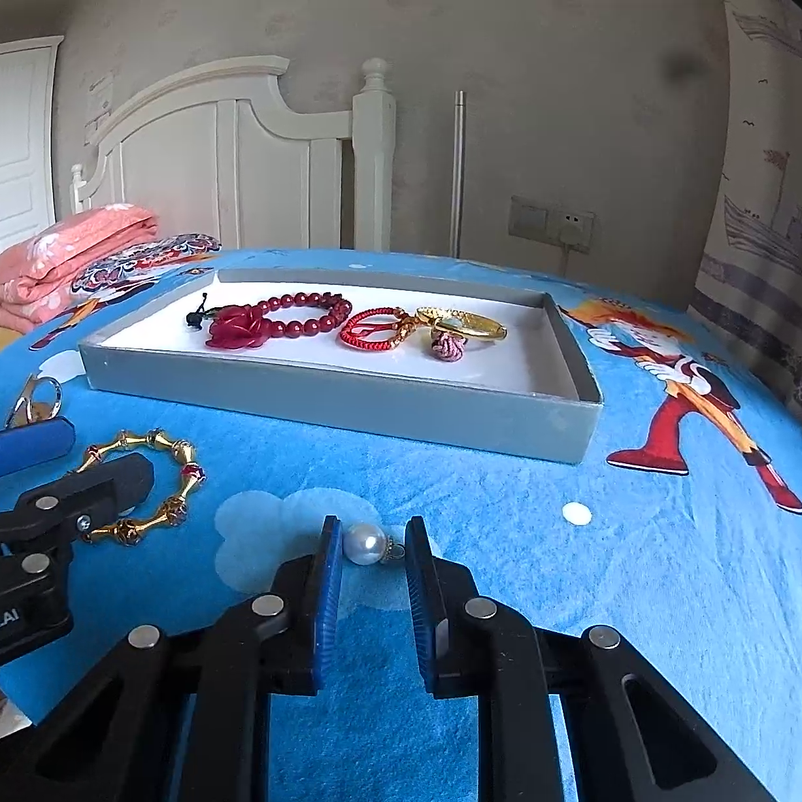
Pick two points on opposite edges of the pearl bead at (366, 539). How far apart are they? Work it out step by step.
Actual size ≈ 1.3 cm
Opposite edges: (366, 523), (366, 565)
Size in the image = 565 − 523 = 42 px
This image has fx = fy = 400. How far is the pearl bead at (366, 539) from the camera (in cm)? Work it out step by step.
Depth = focal length × actual size ÷ size in the image = 400 × 1.3 ÷ 42 = 12.4 cm
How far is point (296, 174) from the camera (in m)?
0.82
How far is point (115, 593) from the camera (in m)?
0.11
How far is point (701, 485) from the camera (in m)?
0.15
